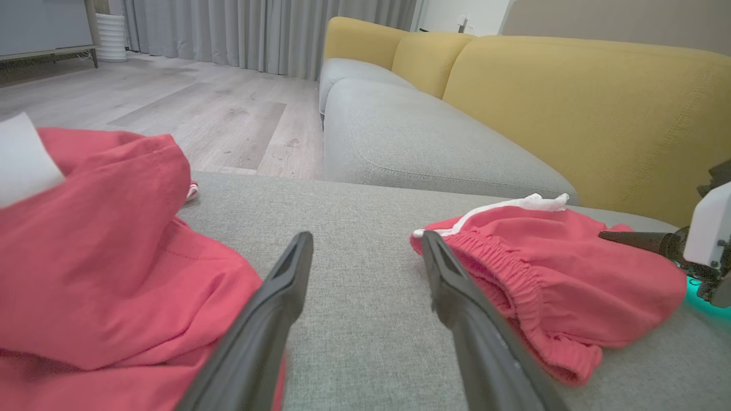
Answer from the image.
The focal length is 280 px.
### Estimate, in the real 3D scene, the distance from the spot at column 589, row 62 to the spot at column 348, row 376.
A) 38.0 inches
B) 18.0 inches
A

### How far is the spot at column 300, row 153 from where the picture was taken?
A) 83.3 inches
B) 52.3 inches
B

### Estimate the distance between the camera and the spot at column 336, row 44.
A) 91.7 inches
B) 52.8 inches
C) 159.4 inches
A

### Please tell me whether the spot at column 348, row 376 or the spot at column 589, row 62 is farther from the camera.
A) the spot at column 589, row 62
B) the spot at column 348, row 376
A

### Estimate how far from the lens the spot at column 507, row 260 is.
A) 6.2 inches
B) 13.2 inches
A

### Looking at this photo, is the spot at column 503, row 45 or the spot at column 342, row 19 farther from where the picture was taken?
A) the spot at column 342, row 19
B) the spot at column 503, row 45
A

